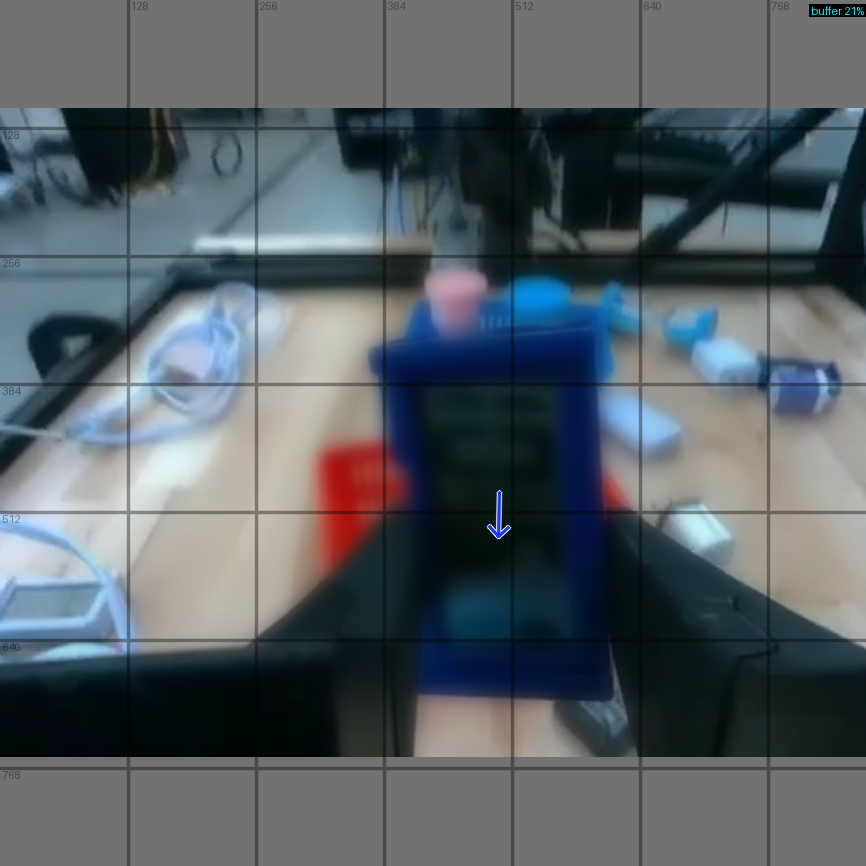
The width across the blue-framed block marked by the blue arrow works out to 3.0 cm.
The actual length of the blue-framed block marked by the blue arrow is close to 5.7 cm.
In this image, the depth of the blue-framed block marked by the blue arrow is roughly 9.6 cm.
